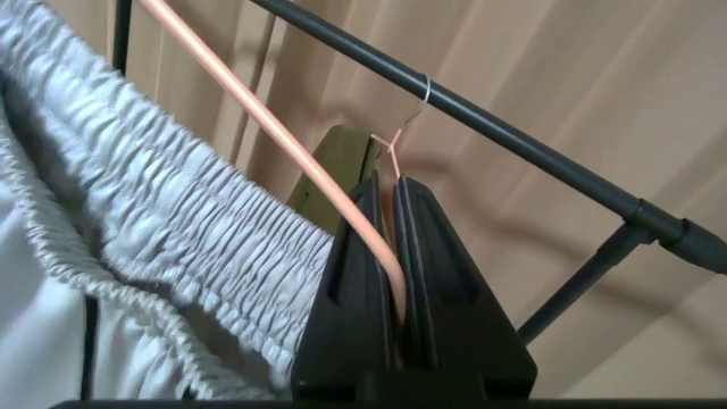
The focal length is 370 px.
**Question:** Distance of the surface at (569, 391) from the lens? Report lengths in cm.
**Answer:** 71.6cm from the camera.

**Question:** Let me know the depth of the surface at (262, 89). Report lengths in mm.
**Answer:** About 670mm from the camera.

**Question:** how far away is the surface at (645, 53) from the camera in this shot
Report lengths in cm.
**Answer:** Approximately 42.0cm.

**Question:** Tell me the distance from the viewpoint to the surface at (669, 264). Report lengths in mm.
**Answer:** Maybe 541mm.

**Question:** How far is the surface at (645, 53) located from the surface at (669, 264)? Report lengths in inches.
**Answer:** I get 12.4in.

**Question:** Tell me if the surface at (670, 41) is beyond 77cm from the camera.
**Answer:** No

